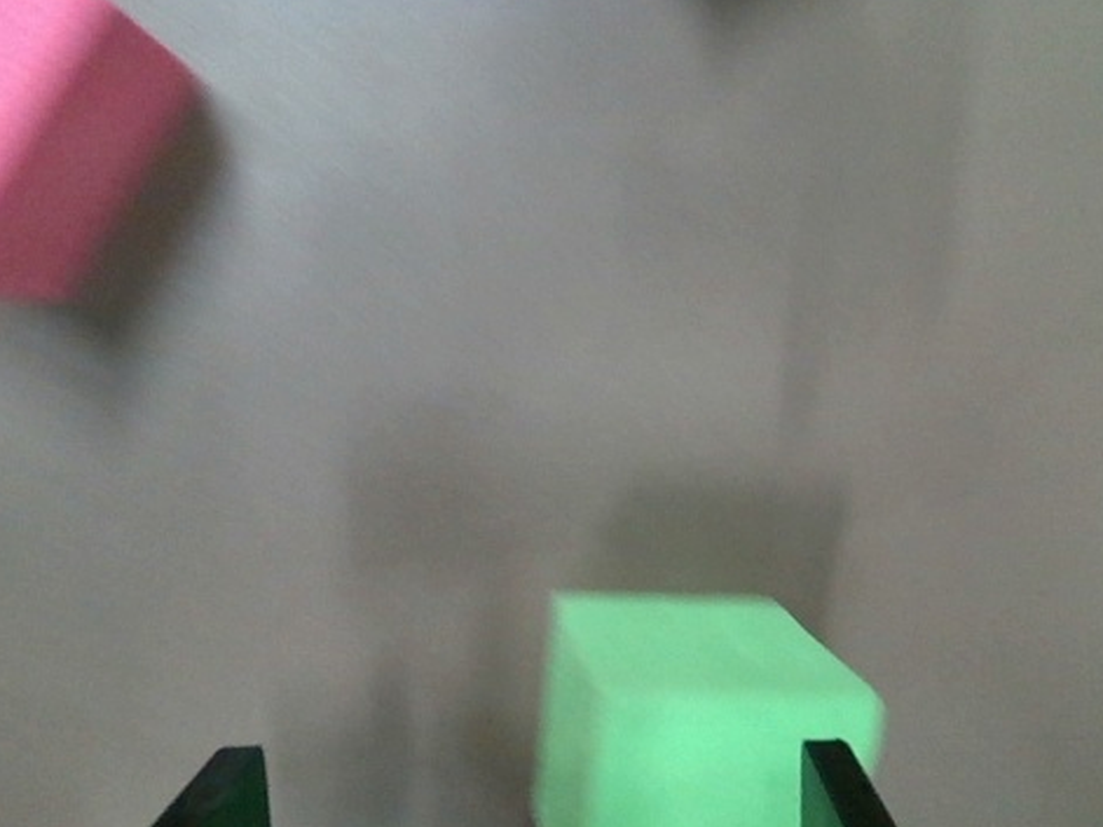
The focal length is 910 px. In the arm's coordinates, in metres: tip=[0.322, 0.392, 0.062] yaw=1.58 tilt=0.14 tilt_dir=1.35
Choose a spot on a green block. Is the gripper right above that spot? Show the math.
Green block: at (699, 757)
Where the gripper would land: (515, 622)
Offset right in the picture ≈ 0.030 m
Offset up in the picture ≈ -0.003 m
Picture right, in the arm's axes = (cos(yaw), sin(yaw)) = (cos(1.58), sin(1.58)) = (-0.009, 1.000)
Picture up, in the arm's axes = (-sin(yaw), cos(yaw)) = (-1.000, -0.009)
Move = offset right × picture right + offset up × picture up = 0.030 × (-0.009, 1.000) + (-0.003) × (-1.000, -0.009) = (0.003, 0.030) m
Goal = tip + move = (0.322, 0.392) + (0.003, 0.030) = (0.325, 0.422) m
Length of the move = √(0.003² + 0.030²) = 0.030 m
Lined up (within 0.02 m)? 0.030 ≥ 0.02, so no
